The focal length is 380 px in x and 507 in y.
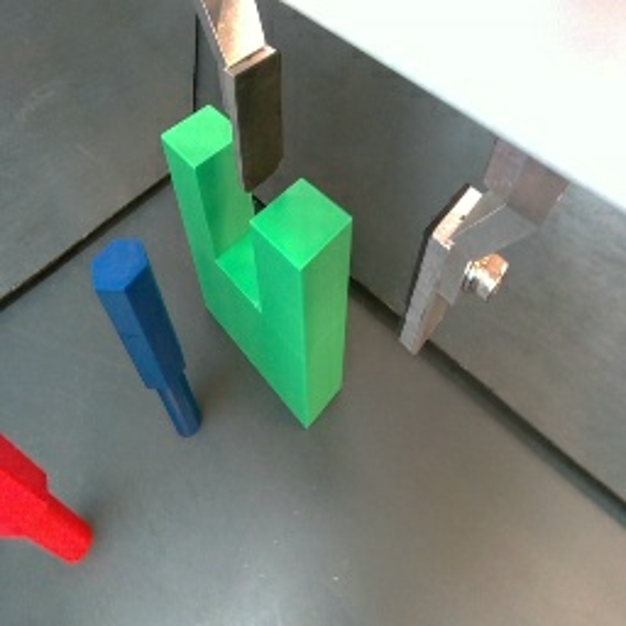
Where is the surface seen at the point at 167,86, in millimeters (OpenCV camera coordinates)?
(-119, -148, 328)

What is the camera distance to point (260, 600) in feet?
0.590

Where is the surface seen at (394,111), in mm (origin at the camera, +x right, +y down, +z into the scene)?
(58, -100, 248)

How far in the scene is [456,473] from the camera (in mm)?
206

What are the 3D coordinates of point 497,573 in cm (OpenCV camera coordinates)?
(9.2, 9.3, 18.2)

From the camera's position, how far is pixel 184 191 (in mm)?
198

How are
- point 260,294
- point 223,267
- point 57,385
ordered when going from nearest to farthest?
point 260,294
point 223,267
point 57,385

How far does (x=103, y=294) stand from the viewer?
0.469 feet

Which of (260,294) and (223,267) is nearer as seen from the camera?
(260,294)

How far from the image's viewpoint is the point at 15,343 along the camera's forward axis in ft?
0.836

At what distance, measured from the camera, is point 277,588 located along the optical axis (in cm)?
18.2

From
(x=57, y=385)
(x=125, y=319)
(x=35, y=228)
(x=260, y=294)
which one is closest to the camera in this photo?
(x=125, y=319)

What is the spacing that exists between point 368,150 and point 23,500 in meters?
0.232

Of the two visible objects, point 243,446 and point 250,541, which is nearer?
point 250,541

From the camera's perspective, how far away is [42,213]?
27.9 centimetres

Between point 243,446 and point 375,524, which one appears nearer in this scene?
point 375,524

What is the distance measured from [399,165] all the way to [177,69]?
21.3 cm

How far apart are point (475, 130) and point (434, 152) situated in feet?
0.081

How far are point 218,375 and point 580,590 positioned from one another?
0.205 meters

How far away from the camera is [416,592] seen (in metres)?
0.179

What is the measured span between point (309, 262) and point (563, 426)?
0.515 feet

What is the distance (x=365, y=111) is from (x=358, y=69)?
0.023 meters

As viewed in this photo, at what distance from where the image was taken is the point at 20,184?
271 mm
